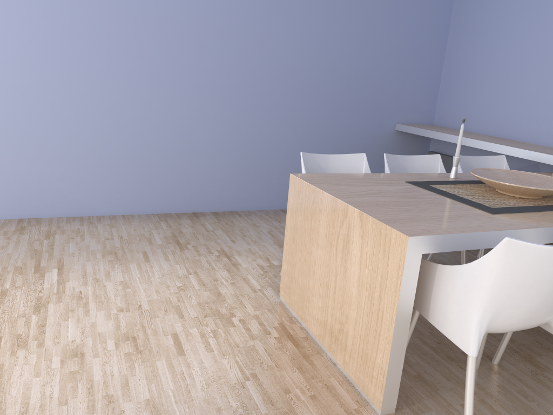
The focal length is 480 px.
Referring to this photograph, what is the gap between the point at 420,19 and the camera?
449 centimetres

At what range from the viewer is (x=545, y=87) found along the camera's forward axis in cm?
371

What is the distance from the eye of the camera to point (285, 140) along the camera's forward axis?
14.1 feet

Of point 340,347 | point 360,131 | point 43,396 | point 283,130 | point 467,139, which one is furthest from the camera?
point 360,131

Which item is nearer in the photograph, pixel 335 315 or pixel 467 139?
pixel 335 315

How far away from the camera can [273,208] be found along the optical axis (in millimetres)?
4453

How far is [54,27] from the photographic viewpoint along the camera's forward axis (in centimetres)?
339

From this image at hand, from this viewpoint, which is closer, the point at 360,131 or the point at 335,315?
the point at 335,315

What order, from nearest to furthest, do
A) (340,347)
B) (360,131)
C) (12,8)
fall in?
(340,347)
(12,8)
(360,131)

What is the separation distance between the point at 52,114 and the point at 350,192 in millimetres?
2484

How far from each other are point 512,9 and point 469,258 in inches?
83.3

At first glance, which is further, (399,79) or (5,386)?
(399,79)

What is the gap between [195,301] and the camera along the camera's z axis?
259cm

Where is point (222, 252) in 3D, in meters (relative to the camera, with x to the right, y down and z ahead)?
(-0.37, 0.31, 3.31)

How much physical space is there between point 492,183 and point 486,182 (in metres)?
0.05

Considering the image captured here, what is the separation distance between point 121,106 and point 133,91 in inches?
6.0

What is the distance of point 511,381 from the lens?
2097 millimetres

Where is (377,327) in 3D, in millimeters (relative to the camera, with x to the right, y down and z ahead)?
(381, 452, 1810)

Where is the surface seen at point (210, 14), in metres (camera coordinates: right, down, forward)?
(-0.52, -1.52, 3.77)

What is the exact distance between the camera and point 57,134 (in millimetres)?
3591

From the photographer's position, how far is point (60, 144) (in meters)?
3.62

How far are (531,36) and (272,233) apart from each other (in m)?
2.58

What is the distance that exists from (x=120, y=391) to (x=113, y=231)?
1.89 meters
